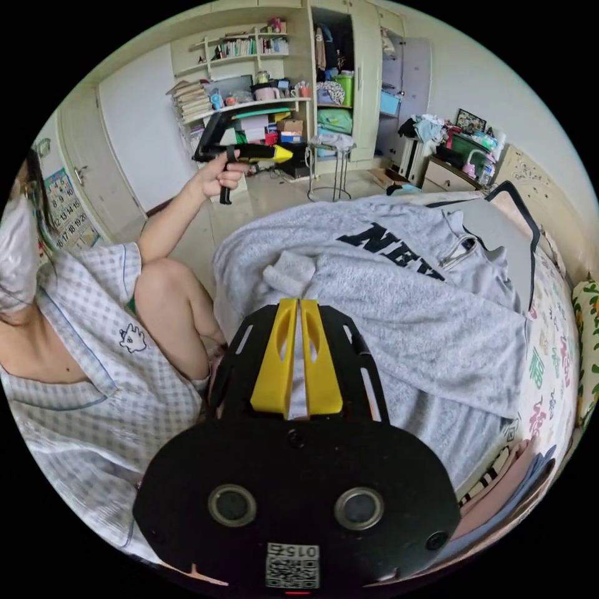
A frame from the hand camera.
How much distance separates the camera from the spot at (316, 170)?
72.7 in.
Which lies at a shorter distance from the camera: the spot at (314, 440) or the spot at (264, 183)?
The spot at (314, 440).
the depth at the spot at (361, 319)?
10.3 in.
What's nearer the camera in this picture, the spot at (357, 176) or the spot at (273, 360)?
The spot at (273, 360).
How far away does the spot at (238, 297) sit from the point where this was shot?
12.5 in.
